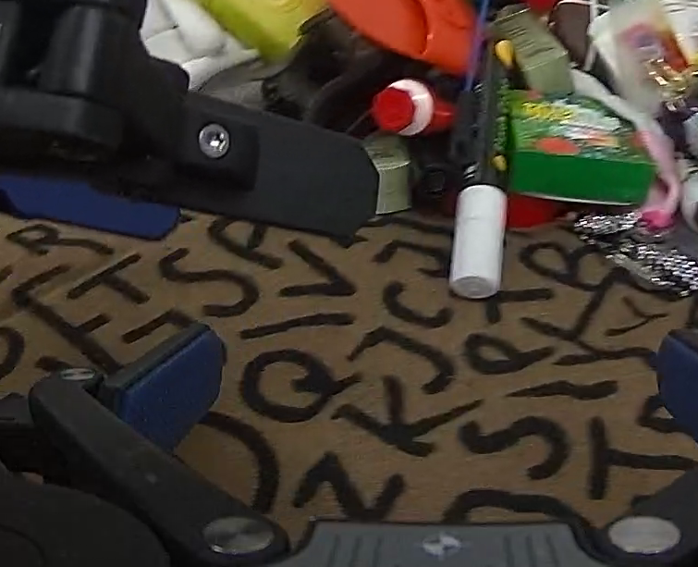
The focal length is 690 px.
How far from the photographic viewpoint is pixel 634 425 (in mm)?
197

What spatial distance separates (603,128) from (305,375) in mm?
169

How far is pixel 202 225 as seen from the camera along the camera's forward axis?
275mm

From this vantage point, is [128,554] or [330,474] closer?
[128,554]

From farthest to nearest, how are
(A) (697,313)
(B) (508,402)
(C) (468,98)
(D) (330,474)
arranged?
(C) (468,98) > (A) (697,313) > (B) (508,402) > (D) (330,474)

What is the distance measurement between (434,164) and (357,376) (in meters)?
0.097

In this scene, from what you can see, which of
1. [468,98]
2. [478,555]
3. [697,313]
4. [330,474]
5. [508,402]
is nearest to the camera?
[478,555]

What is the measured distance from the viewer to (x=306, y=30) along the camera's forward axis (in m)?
0.287

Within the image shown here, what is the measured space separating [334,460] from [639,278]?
0.144 m

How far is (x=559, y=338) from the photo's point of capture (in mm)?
229

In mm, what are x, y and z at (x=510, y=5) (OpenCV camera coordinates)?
(84, -147, 337)

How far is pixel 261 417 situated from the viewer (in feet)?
0.651

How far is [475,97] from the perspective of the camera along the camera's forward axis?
284 millimetres

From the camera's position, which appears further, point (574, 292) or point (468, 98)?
point (468, 98)

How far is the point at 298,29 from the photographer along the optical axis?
313 millimetres

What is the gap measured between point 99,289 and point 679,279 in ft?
0.714

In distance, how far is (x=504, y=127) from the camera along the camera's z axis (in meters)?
0.275

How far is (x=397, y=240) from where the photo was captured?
0.271 meters

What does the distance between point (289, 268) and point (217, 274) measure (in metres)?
0.027

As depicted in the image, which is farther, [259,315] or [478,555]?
[259,315]

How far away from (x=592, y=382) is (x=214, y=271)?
0.138m

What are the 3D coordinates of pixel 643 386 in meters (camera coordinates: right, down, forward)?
(0.094, 0.036, 0.209)

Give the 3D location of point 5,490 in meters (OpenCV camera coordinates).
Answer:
(-0.037, 0.023, 0.065)
